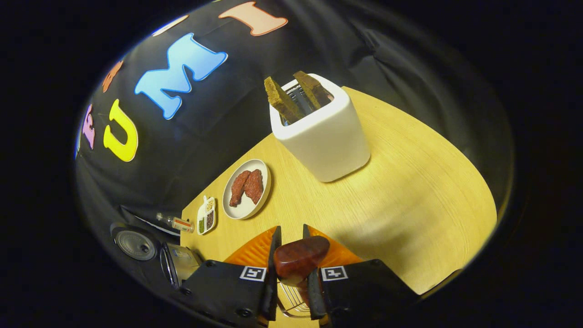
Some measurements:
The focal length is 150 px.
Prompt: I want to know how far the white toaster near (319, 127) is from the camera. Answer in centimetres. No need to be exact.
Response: About 17 cm.

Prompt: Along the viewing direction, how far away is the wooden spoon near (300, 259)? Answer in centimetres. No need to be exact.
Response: It's about 7 cm away.

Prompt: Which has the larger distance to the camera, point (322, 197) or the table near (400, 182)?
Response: My answer is point (322, 197).

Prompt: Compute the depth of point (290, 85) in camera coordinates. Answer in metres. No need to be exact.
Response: About 0.24 m.

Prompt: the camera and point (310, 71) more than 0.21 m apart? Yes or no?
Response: Yes

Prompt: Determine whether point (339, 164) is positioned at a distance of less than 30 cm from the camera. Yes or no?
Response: Yes

